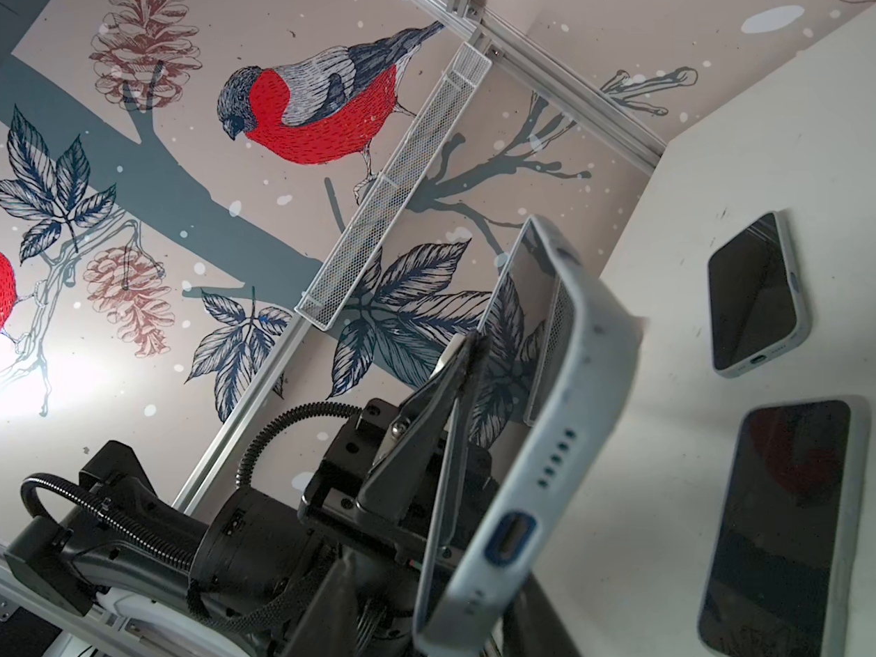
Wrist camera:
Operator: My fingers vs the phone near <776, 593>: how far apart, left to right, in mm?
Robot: Estimate: 188 mm to the right.
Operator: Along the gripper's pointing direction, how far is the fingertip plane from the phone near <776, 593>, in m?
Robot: Around 0.104 m forward.
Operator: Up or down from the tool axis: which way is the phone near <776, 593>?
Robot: It's down in the gripper's frame.
